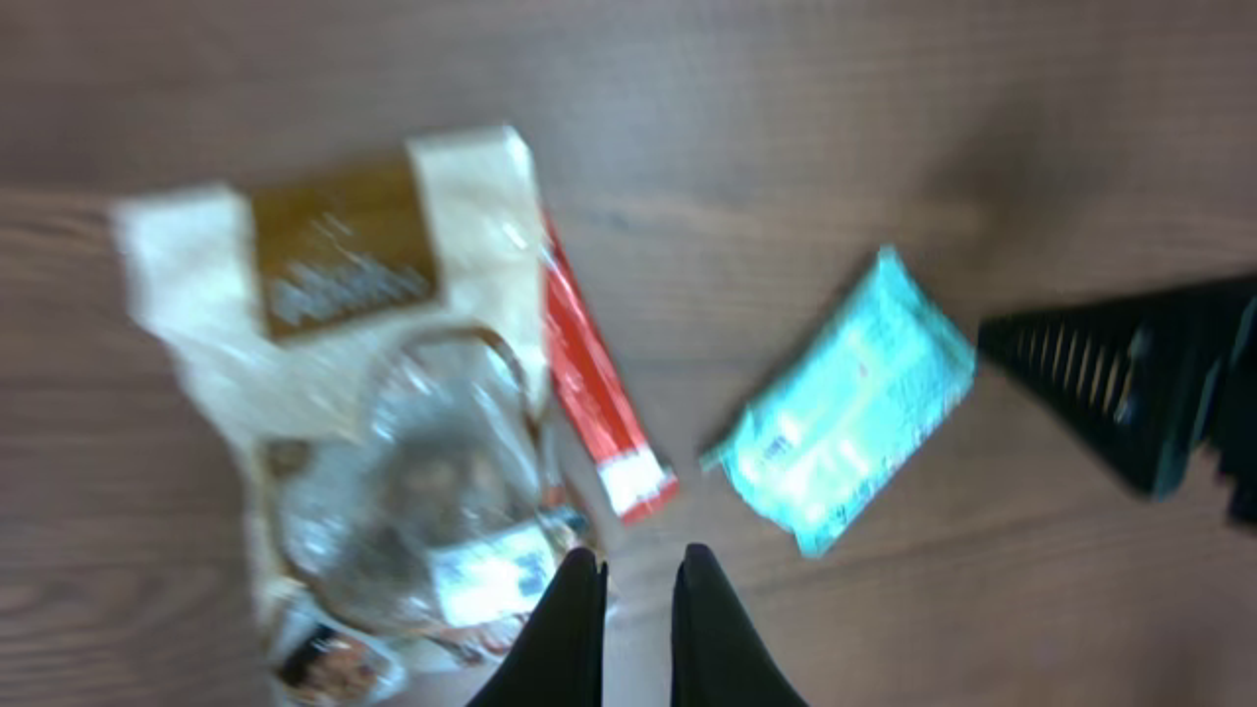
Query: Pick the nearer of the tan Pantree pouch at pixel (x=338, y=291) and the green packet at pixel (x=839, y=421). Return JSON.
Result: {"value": "tan Pantree pouch"}
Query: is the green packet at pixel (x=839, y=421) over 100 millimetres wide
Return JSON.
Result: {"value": false}
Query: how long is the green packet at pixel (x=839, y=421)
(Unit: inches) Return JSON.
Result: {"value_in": 5.0}
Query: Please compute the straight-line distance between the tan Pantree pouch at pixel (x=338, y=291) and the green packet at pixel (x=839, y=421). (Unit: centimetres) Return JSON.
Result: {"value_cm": 22.3}
